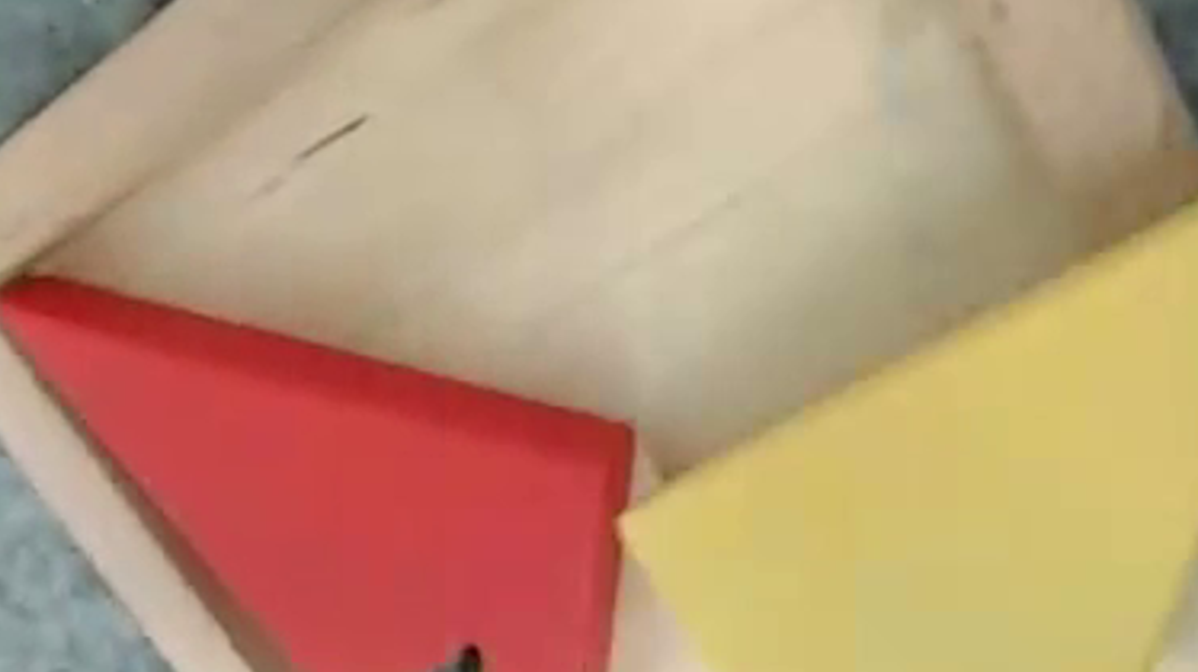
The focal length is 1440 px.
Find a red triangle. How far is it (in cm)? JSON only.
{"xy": [334, 494], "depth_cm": 14.9}
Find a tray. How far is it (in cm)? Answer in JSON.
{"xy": [590, 30], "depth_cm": 12.5}
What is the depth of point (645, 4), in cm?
12.3
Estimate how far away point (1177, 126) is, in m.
0.11
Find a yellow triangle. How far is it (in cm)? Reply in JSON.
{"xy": [988, 545], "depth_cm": 11.6}
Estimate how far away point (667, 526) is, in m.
0.13
